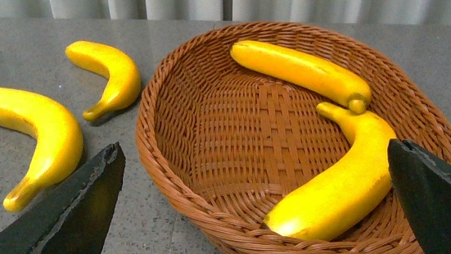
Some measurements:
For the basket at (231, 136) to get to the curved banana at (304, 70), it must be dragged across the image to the right.
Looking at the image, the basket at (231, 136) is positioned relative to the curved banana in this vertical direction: down.
